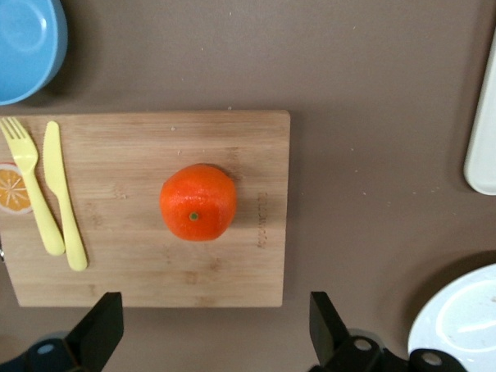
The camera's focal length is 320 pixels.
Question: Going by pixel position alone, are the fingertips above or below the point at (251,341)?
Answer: Above.

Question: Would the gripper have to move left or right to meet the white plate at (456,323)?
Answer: Right.

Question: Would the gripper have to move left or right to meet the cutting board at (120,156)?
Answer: Left.

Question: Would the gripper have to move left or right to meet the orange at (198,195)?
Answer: Left.

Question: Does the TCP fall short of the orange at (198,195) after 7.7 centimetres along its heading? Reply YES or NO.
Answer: YES.

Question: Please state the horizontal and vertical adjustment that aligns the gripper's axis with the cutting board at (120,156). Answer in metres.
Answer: Left 0.109 metres, up 0.070 metres.

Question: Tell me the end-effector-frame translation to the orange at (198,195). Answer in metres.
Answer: Left 0.023 metres, up 0.037 metres, forward 0.119 metres.

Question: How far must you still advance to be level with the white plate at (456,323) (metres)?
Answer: 0.231 metres.

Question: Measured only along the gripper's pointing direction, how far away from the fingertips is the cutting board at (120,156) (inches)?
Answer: 6.5 inches.

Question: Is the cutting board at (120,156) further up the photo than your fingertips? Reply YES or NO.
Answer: YES.

